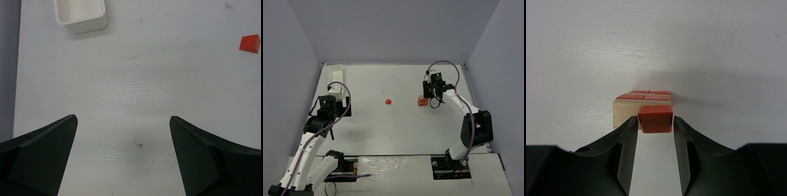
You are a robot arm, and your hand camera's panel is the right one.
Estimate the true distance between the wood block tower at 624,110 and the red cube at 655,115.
Approx. 3.8 cm

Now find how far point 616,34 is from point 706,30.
Approx. 12.9 cm

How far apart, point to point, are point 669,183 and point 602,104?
Approx. 17.2 cm

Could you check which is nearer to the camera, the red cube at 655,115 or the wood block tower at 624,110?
The red cube

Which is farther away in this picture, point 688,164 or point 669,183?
Point 669,183

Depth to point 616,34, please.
Approx. 23.5 cm

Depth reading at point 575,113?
Approx. 25.7 cm

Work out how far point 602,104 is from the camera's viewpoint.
Approx. 25.2 cm

